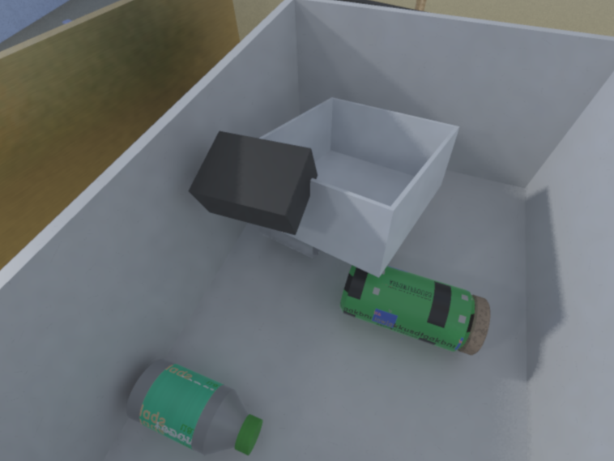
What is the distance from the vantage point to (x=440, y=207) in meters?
0.489

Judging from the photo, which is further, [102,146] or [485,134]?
[102,146]

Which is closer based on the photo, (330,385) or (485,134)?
(330,385)

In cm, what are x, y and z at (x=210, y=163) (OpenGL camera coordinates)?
(-8.7, 6.1, -29.3)

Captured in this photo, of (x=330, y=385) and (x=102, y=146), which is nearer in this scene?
(x=330, y=385)

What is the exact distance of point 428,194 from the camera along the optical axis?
380 millimetres

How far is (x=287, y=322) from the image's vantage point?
0.391 m

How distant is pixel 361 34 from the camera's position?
42.1 centimetres

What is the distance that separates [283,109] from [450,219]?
0.296m

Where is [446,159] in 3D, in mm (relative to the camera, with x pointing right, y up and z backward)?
(173, 88, -400)

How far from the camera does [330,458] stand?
1.024ft

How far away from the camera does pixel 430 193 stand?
1.291 feet

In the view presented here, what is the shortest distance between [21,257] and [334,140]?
403 mm

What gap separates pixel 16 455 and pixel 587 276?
47.7cm

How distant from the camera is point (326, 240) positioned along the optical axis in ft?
1.101

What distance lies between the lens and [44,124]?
1.788ft

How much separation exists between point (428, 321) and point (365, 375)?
9.3cm
